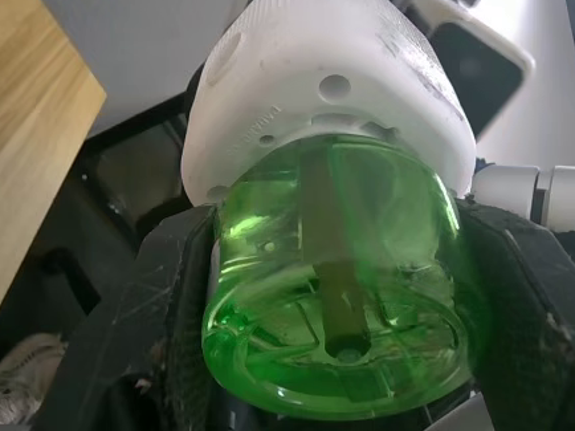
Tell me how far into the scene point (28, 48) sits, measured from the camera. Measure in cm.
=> 46.3 cm, roughly.
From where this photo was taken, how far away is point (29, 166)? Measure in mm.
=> Roughly 392 mm.
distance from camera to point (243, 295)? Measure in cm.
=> 7.1 cm from the camera.
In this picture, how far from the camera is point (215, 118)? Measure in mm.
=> I'd say 92 mm.
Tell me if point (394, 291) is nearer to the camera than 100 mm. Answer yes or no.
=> yes
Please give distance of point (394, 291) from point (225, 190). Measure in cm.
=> Just about 4.5 cm.
